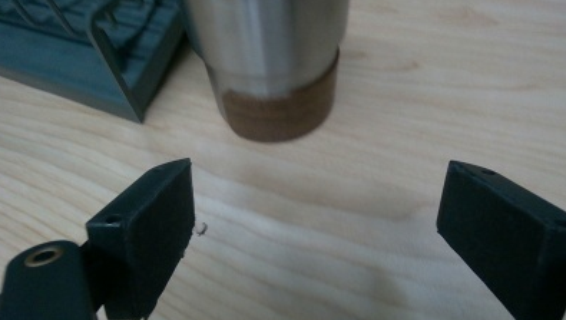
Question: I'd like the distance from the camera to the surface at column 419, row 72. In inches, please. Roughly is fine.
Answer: Around 7 in.

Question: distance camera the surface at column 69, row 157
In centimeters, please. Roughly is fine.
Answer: Around 16 cm.

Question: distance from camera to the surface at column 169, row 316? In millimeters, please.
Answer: Around 117 mm.

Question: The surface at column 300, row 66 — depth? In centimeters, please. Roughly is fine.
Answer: Around 12 cm.

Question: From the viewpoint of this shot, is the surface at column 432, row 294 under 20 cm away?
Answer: Yes.

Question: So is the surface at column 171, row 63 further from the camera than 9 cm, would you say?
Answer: Yes.

